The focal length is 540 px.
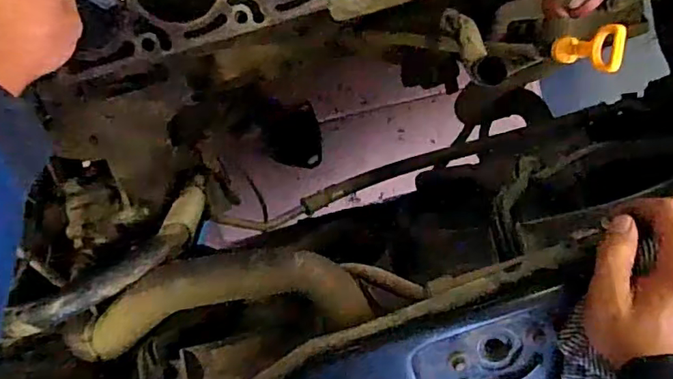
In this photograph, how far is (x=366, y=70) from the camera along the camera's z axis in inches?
44.23

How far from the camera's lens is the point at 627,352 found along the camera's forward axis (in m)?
0.36

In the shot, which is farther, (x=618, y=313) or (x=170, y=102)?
(x=170, y=102)

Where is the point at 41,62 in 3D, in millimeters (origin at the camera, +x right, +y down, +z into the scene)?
(-228, -99, 427)

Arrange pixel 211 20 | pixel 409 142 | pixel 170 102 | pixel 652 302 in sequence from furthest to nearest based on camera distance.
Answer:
1. pixel 409 142
2. pixel 170 102
3. pixel 211 20
4. pixel 652 302

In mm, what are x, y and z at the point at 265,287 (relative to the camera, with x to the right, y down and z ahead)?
(-55, 77, 428)

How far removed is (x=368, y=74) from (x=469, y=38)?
638mm

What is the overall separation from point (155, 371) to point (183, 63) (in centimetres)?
33.0

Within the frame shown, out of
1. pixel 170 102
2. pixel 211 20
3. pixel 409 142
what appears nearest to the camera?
pixel 211 20

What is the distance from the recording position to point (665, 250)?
0.34 meters

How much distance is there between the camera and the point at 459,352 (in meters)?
0.40

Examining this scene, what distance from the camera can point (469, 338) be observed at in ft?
1.31

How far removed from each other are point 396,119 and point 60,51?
80.2 centimetres

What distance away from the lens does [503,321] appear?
399 mm

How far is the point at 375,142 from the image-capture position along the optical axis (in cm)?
117.2

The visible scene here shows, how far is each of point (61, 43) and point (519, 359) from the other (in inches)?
17.52

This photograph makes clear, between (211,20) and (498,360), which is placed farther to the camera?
(211,20)

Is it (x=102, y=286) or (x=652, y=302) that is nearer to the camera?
(x=652, y=302)

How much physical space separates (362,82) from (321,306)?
2.587ft

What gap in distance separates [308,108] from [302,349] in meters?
0.56

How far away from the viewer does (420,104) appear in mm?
1150

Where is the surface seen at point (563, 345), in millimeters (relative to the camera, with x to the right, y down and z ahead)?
(172, 118, 398)

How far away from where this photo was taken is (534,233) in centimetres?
47.0
